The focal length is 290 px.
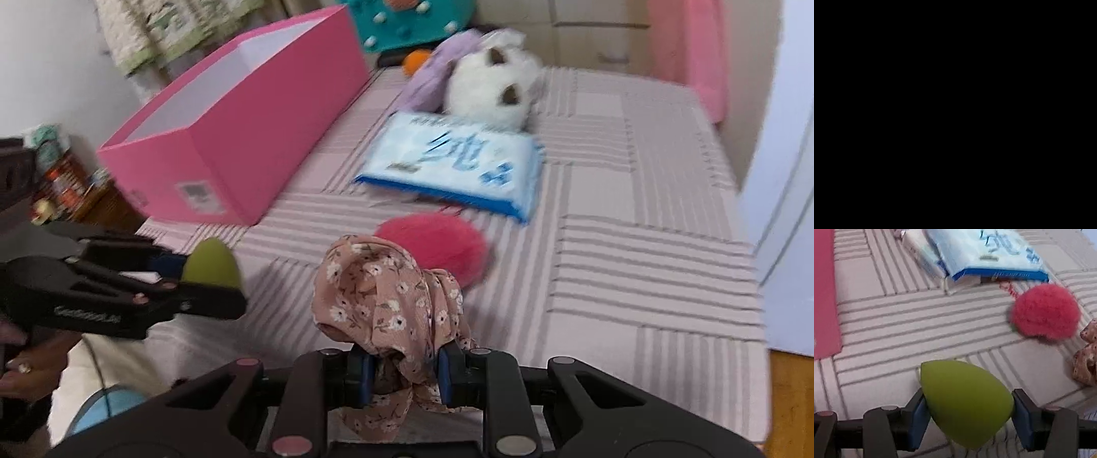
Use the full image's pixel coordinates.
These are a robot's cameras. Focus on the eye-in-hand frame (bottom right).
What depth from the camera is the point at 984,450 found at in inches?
7.12

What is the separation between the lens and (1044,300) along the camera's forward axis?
0.234m

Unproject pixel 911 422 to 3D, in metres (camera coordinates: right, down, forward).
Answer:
(-0.017, 0.031, 0.112)

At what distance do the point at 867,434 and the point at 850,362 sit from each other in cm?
12.3

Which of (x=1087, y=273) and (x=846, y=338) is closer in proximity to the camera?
(x=846, y=338)

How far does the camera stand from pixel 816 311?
156mm

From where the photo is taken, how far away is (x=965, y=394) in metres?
0.134

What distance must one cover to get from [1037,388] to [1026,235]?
0.239m

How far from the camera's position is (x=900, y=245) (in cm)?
29.4

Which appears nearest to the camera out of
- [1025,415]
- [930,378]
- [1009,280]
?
[1025,415]

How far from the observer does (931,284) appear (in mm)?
267

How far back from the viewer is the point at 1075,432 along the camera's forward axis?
0.086m

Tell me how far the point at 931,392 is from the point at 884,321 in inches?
4.30

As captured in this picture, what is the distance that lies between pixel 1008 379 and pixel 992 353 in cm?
2.6

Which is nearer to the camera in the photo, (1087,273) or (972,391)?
(972,391)

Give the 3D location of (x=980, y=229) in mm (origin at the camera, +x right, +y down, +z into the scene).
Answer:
(25, -117, 284)

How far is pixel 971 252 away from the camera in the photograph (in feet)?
0.820
